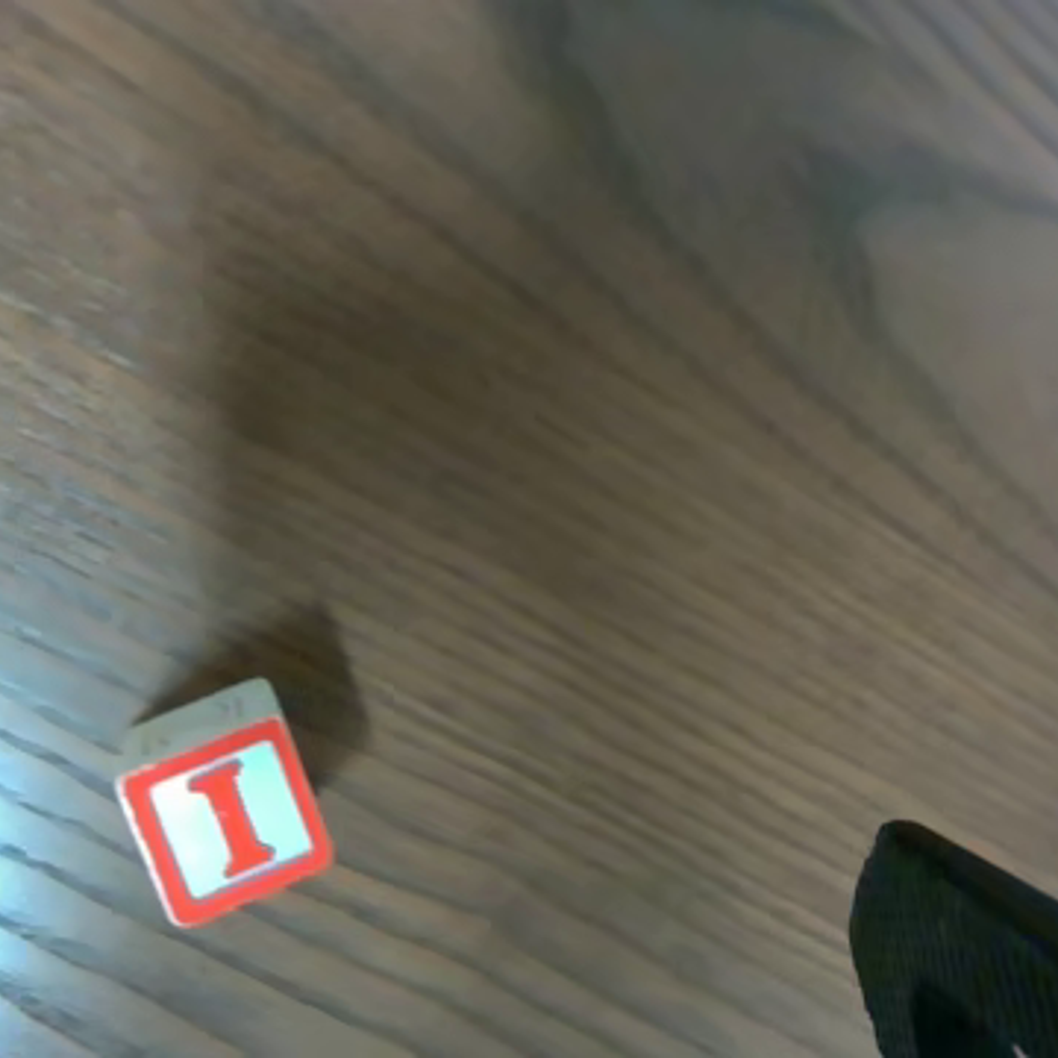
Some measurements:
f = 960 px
> Planning a pinch grasp on the block at <216, 794>: how wide is it? Answer in cm. Don't use digits.
Three centimetres
> What's the distance from my viewpoint to the block at <216, 794>? Answer in cm. Don't use digits.
Sixteen centimetres
